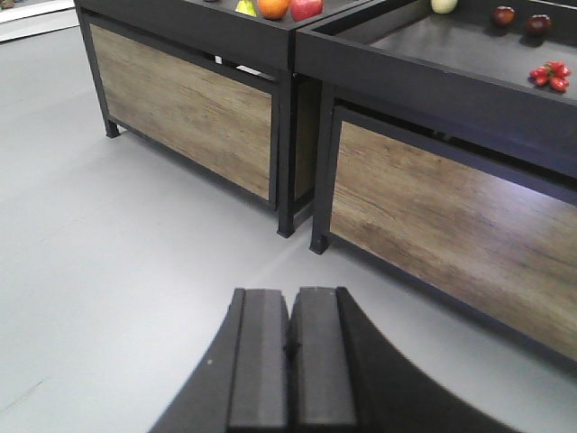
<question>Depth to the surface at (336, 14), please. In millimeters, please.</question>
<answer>1158mm</answer>
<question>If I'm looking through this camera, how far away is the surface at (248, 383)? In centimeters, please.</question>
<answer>7.6cm</answer>
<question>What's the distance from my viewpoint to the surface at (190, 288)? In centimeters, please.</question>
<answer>133.0cm</answer>
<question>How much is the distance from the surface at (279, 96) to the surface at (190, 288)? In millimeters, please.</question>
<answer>618mm</answer>
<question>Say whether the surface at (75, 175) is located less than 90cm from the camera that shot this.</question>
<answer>no</answer>
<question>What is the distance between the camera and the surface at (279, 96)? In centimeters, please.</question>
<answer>124.2cm</answer>
